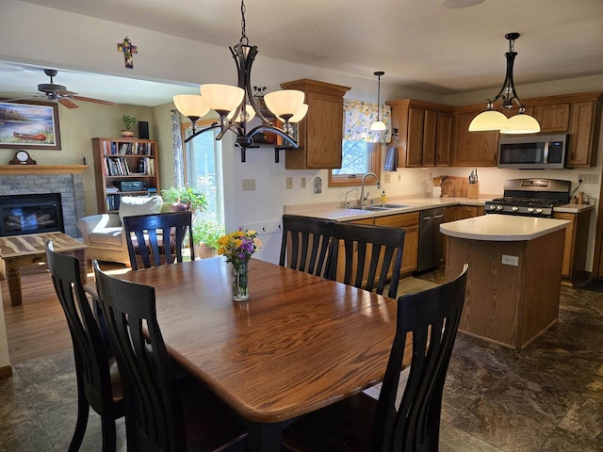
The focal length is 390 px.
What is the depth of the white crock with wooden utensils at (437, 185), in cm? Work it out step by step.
Endpoints: (437, 176), (437, 198)
True span ~ 31.8 cm
Span in the image = 198 - 176 = 22 px
Depth = focal length * true span / span in the image = 390 * 31.8 / 22 = 563.7 cm
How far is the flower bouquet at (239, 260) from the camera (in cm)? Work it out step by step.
Endpoints: (226, 233), (247, 299)
True span ~ 30.0 cm
Span in the image = sqrt((247 - 226)**2 + (299 - 233)**2) = 69 px
Depth = focal length * true span / span in the image = 390 * 30.0 / 69 = 169.6 cm
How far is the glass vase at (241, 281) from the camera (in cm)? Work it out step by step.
Endpoints: (240, 263), (240, 301)
True span ~ 17.2 cm
Span in the image = 301 - 263 = 38 px
Depth = focal length * true span / span in the image = 390 * 17.2 / 38 = 176.5 cm
